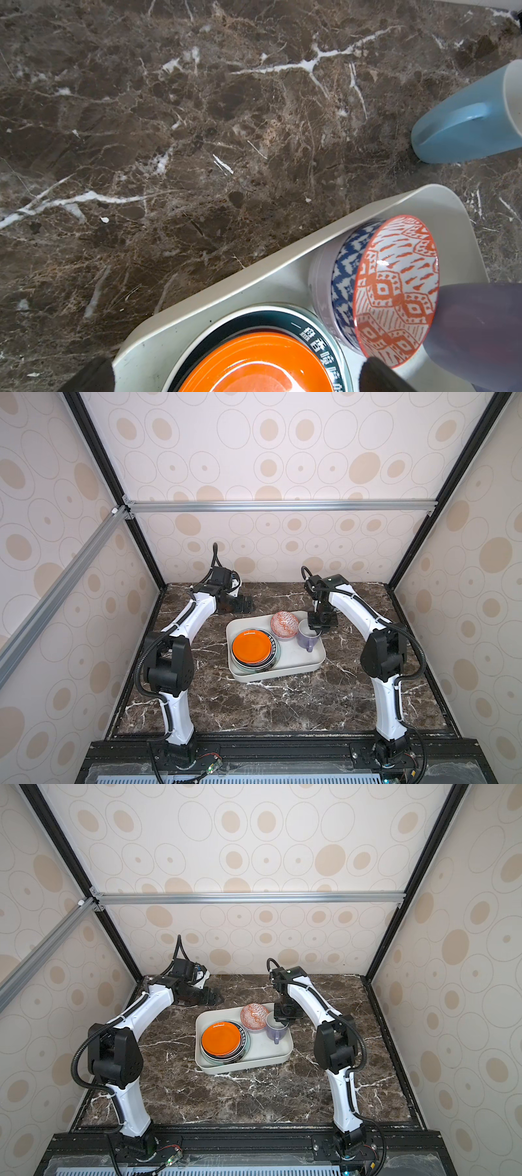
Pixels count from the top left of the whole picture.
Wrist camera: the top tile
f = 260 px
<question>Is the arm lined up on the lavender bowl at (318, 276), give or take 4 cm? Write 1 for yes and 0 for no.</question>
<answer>0</answer>
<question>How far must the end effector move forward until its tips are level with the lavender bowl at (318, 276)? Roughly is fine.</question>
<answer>12 cm</answer>
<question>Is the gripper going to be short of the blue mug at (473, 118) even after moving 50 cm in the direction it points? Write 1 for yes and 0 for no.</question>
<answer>0</answer>
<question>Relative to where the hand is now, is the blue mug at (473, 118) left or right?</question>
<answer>Right</answer>
